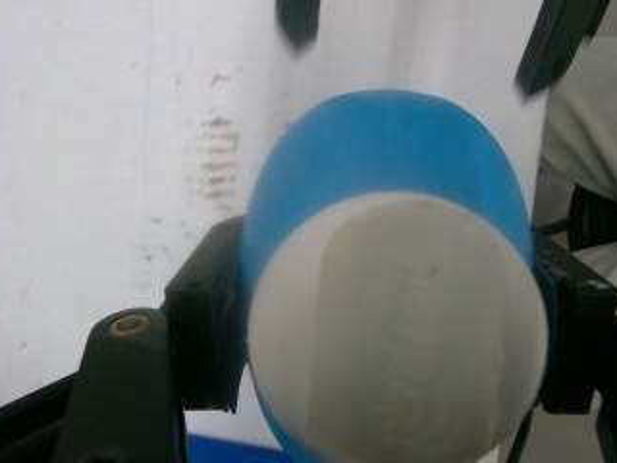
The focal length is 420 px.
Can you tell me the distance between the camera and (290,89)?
1.044 feet

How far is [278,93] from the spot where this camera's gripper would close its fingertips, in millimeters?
239

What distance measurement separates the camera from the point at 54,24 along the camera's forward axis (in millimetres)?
350

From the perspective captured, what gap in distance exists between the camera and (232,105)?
0.328 m

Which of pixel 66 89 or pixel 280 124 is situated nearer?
pixel 280 124

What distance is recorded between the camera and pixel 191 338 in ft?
0.248

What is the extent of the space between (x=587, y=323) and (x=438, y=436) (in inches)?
1.39

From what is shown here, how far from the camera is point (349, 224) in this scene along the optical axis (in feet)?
0.210

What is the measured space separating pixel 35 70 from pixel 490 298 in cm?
41.5

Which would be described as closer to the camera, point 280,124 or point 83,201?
point 280,124

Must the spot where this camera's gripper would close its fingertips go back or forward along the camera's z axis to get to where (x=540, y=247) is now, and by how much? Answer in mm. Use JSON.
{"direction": "back", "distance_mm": 23}

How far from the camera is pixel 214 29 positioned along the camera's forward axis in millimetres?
325

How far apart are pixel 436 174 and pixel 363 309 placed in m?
0.027

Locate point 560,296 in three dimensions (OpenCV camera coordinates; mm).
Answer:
(47, 12, 75)

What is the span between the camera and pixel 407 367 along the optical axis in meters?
0.061

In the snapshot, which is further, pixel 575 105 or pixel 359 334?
pixel 575 105

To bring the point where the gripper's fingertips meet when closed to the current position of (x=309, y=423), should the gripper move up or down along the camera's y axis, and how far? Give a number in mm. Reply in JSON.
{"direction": "down", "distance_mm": 22}

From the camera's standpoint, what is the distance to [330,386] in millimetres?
62

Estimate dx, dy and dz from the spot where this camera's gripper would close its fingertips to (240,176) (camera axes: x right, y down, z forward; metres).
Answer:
(-0.068, -0.051, 0.218)

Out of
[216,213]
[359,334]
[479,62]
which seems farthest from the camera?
[216,213]

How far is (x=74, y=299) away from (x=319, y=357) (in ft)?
1.212

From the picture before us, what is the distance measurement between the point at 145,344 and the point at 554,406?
0.076 metres

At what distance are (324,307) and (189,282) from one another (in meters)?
0.027

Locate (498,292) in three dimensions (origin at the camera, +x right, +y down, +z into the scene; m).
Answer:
(0.029, 0.009, 0.063)

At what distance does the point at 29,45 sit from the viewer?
356 millimetres

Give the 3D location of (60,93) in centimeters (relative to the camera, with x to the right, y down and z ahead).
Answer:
(-20.5, -11.4, 35.4)

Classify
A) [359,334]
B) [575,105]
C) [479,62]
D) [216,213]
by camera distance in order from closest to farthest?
1. [359,334]
2. [479,62]
3. [216,213]
4. [575,105]
